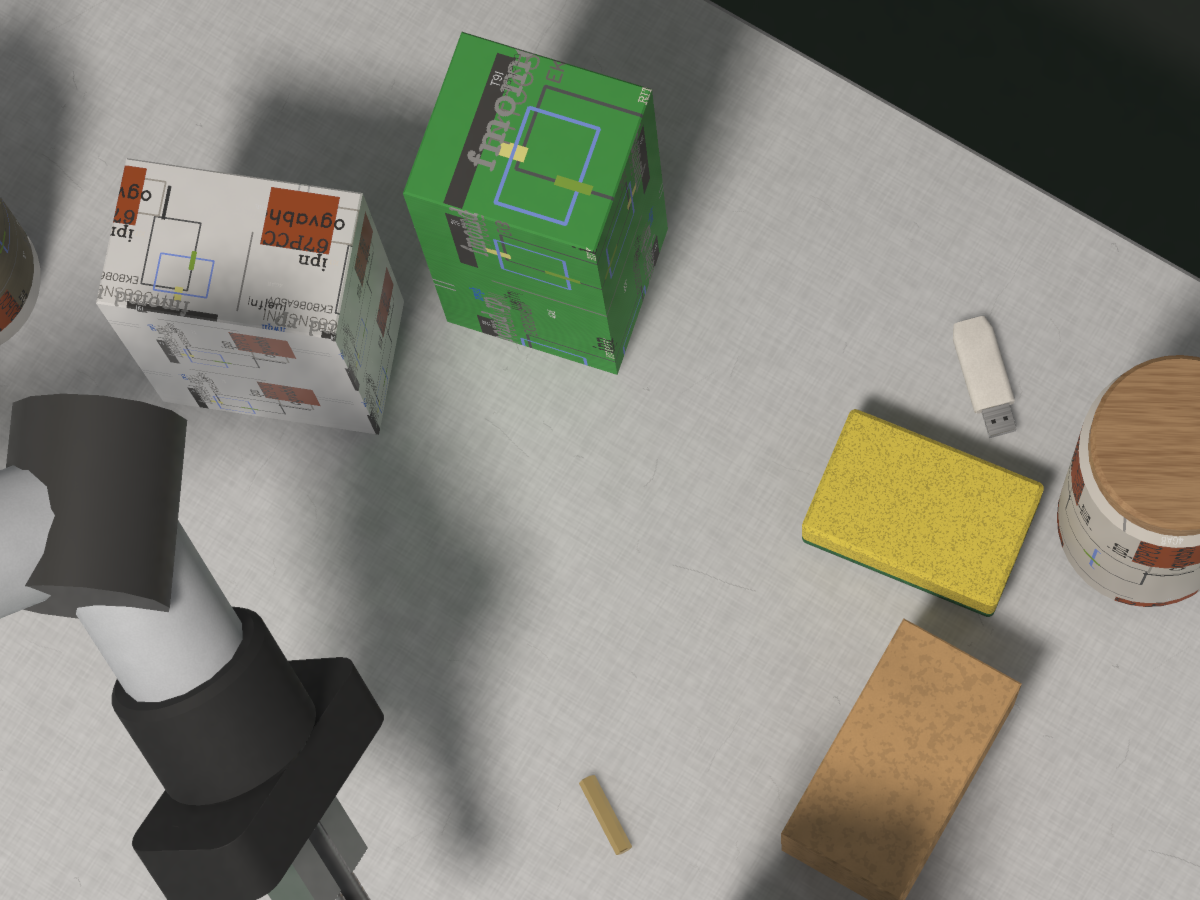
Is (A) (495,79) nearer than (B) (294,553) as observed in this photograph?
Yes

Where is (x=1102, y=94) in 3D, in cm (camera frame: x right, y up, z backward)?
(27.5, 19.5, -199.2)

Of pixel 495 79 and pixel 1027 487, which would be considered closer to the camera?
pixel 495 79

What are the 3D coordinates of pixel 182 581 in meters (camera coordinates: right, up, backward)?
(-0.147, -0.046, -1.278)

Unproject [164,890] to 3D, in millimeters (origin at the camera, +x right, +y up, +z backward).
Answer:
(-158, -160, -1319)

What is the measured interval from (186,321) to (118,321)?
0.115 feet

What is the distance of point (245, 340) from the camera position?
144.0 centimetres

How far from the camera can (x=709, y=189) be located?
1585mm

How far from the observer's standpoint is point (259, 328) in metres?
1.417

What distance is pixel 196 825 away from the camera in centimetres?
130.6

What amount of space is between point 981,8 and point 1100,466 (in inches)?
24.87

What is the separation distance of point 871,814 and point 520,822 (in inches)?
6.15

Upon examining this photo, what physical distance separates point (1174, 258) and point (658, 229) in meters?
0.699

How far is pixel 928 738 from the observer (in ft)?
4.815

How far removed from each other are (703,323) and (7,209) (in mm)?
301

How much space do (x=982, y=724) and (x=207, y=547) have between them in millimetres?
343

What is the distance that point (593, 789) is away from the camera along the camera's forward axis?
1520 millimetres

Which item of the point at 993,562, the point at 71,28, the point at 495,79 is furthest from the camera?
the point at 71,28

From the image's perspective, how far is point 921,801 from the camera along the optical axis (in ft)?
4.797

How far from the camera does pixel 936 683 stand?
1473mm

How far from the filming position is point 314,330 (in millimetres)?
1414

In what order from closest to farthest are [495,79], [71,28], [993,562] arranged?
[495,79], [993,562], [71,28]
